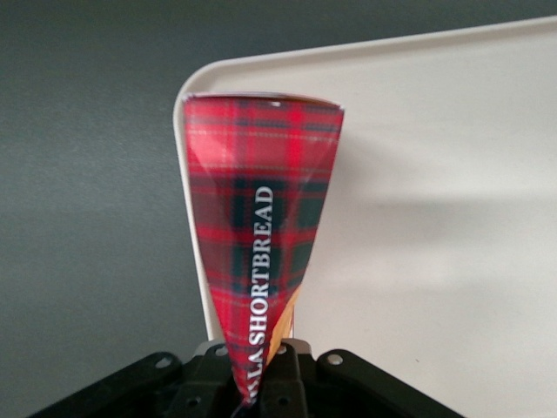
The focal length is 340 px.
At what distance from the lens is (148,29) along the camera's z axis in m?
0.201

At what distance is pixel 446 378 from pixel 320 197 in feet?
0.668

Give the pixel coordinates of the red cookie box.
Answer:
(260,234)

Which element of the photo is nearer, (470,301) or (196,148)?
(196,148)

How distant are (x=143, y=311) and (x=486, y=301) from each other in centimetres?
22.4

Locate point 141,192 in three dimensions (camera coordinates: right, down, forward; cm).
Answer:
(-8.8, -1.3, 21.2)

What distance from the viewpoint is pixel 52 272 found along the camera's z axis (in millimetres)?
217

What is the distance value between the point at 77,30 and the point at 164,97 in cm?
6.4

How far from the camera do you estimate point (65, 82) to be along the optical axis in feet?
0.669

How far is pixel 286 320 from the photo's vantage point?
9.8 cm

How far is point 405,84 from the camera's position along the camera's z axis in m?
0.203

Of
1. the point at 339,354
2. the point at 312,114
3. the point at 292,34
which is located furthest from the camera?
the point at 292,34

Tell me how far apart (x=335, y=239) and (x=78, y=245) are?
0.164m

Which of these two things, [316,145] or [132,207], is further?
[132,207]

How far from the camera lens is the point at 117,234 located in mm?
215

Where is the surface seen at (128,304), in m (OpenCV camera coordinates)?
(-0.100, 0.059, 0.220)

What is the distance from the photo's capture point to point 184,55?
20.2 cm

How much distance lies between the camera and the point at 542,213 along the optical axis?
8.29 inches
